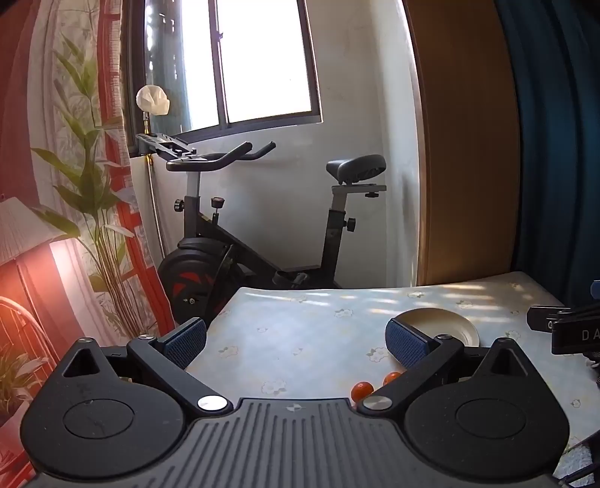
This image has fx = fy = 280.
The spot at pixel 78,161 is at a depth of 55 centimeters.
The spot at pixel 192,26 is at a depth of 112 centimeters.
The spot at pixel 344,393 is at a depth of 43 centimeters.
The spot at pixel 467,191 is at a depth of 64 centimeters.
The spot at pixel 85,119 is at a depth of 55 centimeters.
